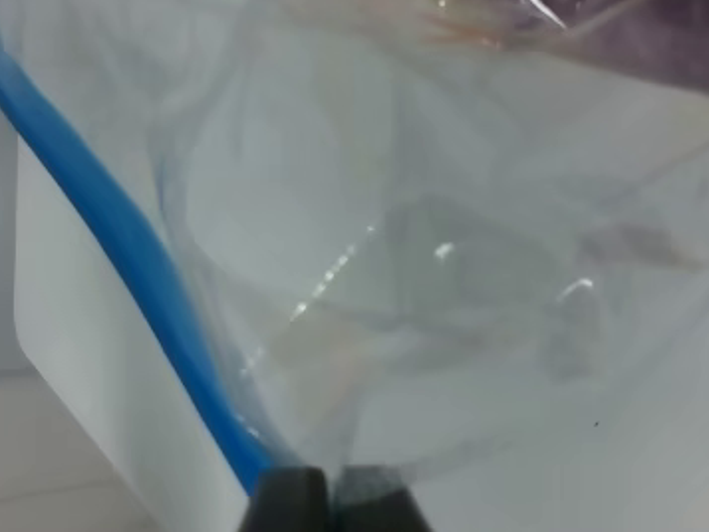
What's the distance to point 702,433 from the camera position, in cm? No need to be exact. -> 29
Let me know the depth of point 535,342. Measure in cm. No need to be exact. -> 32
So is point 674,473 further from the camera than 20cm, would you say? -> Yes
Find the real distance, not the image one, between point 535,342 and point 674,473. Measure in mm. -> 47
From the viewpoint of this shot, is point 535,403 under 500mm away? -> Yes
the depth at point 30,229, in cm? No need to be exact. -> 69
